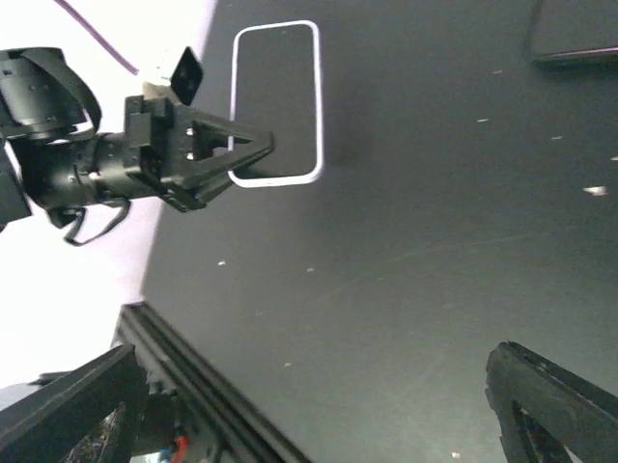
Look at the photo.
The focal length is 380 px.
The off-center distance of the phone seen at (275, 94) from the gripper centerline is 1.4 inches to the left.
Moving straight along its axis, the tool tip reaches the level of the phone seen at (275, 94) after 10.0 inches.
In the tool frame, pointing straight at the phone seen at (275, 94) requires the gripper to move up.
